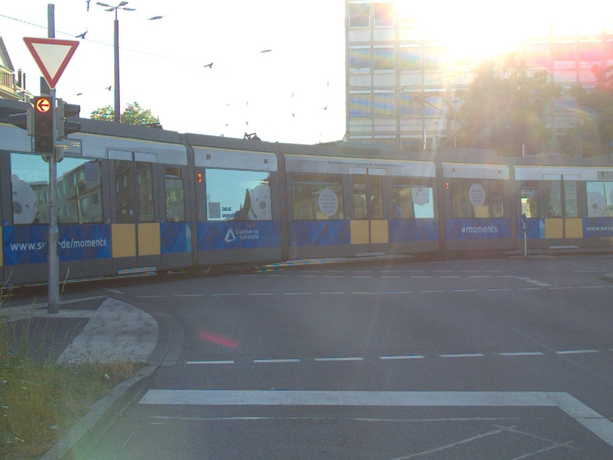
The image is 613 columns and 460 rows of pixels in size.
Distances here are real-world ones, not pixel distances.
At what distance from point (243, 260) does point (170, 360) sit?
11.2 m

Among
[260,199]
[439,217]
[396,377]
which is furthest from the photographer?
[439,217]

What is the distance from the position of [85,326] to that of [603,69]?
47026mm

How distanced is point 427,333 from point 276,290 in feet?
19.3

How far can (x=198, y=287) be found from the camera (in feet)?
52.0

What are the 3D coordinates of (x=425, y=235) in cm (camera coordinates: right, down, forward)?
(370, 17, 2403)

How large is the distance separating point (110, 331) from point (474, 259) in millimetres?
16465

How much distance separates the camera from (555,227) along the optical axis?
87.4 ft

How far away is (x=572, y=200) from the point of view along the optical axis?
88.2ft

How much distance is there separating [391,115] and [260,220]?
121 ft

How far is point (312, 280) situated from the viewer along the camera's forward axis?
58.1 feet

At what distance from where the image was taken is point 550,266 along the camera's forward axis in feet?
70.1

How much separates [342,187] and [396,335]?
1215cm

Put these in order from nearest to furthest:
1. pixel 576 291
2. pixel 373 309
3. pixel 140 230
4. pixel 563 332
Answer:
1. pixel 563 332
2. pixel 373 309
3. pixel 576 291
4. pixel 140 230

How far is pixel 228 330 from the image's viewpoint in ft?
33.1

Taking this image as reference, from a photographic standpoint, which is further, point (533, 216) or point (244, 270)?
point (533, 216)

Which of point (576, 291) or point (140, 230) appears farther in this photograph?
point (140, 230)

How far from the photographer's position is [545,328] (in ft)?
34.4

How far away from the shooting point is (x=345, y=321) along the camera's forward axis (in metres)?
11.1

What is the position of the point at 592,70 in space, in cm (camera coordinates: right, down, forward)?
(1865, -992, 5016)

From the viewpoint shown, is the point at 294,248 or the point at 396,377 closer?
the point at 396,377

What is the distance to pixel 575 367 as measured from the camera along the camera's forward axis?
25.9 ft

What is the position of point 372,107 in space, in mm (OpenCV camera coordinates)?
(4743, -8334, 55066)
